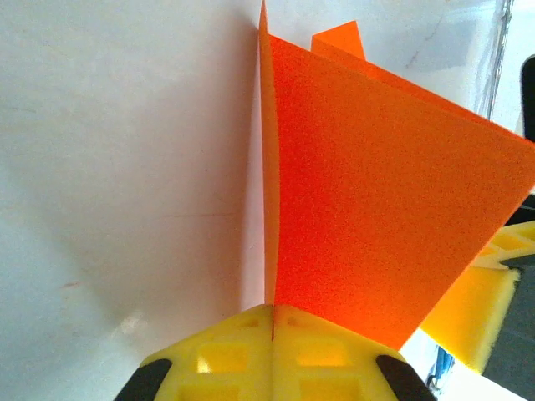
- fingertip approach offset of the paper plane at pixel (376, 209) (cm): 2
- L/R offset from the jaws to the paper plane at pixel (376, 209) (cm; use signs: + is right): 3
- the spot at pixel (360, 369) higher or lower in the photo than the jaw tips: lower
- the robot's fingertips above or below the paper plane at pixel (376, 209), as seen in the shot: below
